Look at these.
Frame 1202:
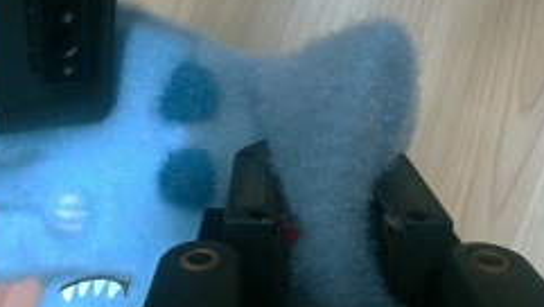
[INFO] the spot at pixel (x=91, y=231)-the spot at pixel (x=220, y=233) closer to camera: The spot at pixel (x=220, y=233).
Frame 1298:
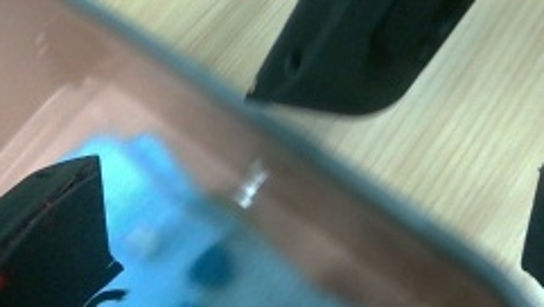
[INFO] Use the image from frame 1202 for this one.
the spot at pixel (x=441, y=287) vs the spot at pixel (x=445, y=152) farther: The spot at pixel (x=445, y=152).
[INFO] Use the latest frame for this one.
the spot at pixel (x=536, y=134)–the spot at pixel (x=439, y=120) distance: 4.2 centimetres.
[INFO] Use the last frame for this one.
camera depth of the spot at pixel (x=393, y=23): 6.8 centimetres.
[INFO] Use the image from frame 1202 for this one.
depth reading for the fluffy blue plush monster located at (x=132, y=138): 9.7 centimetres.
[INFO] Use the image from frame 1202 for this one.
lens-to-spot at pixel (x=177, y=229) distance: 9.5 centimetres.
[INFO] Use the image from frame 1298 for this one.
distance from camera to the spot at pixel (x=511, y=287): 11.7 centimetres.
